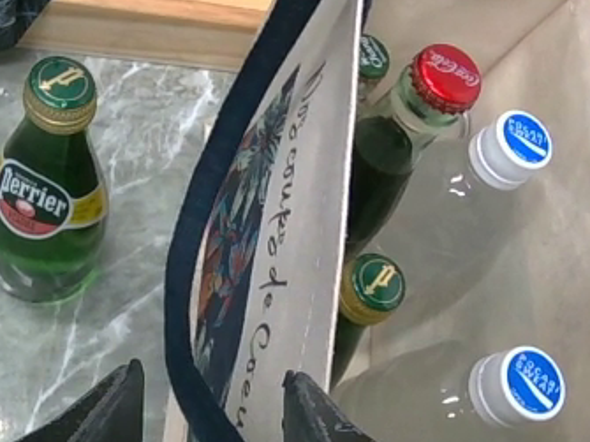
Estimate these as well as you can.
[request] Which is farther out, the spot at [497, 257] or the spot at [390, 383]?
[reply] Comparing the spot at [390, 383] and the spot at [497, 257], the more distant object is the spot at [497, 257].
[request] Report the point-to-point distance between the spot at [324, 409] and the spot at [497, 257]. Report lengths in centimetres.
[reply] Straight-line distance, the spot at [324, 409] to the spot at [497, 257]: 28.7 cm.
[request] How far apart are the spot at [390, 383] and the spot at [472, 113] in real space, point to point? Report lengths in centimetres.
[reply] The segment joining the spot at [390, 383] and the spot at [472, 113] has a length of 19.0 cm.
